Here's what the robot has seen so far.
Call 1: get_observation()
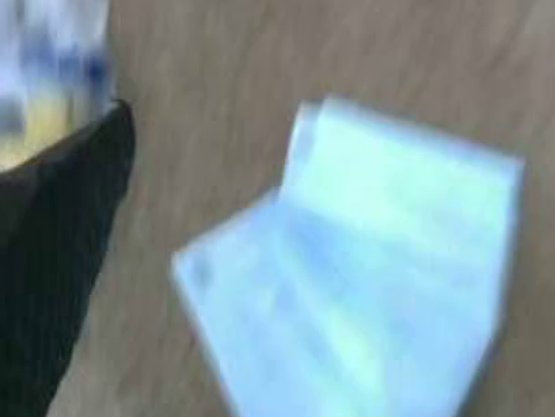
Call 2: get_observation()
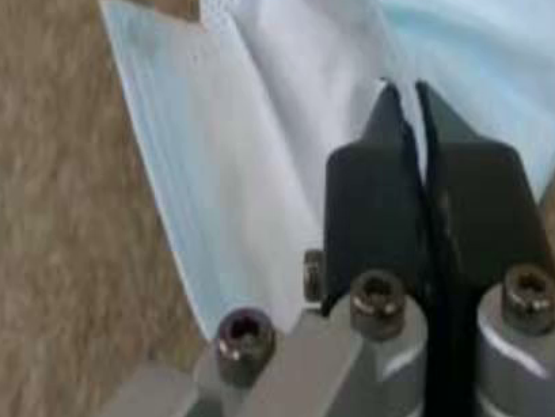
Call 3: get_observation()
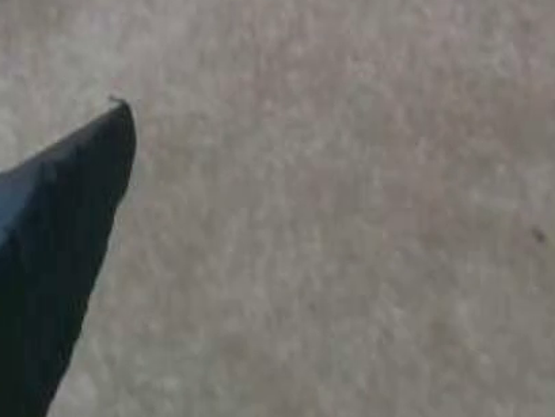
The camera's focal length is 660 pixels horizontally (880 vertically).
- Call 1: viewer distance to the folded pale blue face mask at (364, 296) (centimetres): 22.0
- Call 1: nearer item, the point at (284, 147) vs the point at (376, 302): point at (376, 302)
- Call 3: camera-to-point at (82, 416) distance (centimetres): 39.6
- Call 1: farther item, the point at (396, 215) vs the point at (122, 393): point at (122, 393)
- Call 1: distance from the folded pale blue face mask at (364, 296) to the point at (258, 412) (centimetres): 4.4
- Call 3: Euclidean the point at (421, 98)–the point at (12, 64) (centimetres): 32.0
